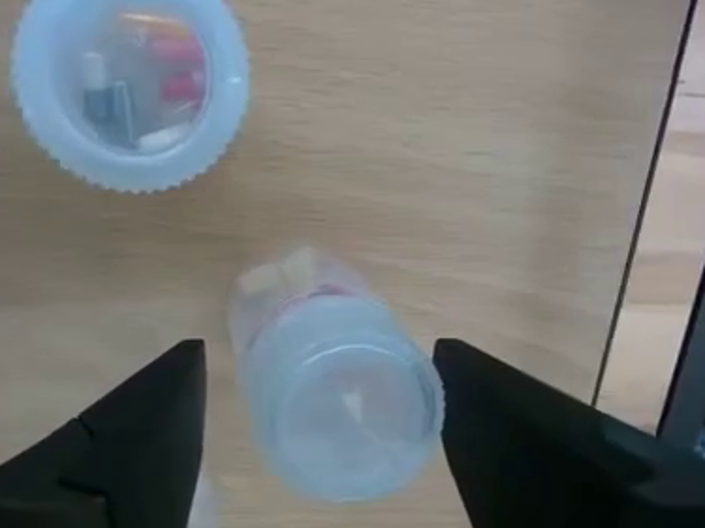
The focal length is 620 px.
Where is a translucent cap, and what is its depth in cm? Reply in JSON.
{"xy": [119, 8], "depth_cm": 8.2}
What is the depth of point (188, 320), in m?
0.16
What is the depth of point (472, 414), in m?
0.09
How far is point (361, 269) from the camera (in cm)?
15.9
